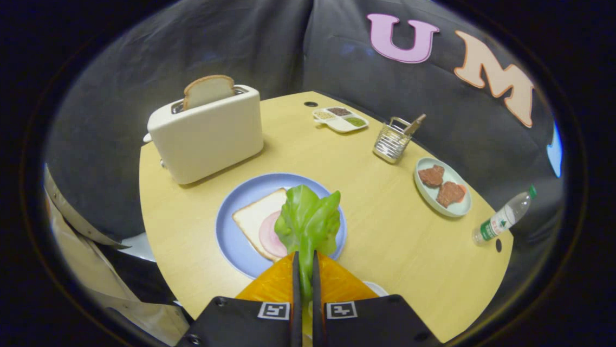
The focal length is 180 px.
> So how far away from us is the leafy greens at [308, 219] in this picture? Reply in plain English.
The distance between the lens and the leafy greens at [308, 219] is 146 millimetres.
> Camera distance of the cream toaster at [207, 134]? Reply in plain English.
In this image, the depth of the cream toaster at [207, 134] is roughly 269 millimetres.
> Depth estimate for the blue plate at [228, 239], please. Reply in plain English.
The camera is separated from the blue plate at [228, 239] by 235 millimetres.
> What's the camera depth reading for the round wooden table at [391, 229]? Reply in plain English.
From where the picture was taken, the round wooden table at [391, 229] is about 294 millimetres away.
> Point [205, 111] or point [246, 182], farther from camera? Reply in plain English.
When point [205, 111] and point [246, 182] are compared by camera distance, the farther is point [246, 182].
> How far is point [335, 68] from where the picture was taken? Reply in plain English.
From the lens, point [335, 68] is about 690 millimetres away.
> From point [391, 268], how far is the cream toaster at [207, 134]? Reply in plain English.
As the crow flies, point [391, 268] to the cream toaster at [207, 134] is 414 millimetres.
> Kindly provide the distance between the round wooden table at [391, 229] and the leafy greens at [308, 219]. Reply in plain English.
Going straight from the round wooden table at [391, 229] to the leafy greens at [308, 219] covers 228 millimetres.
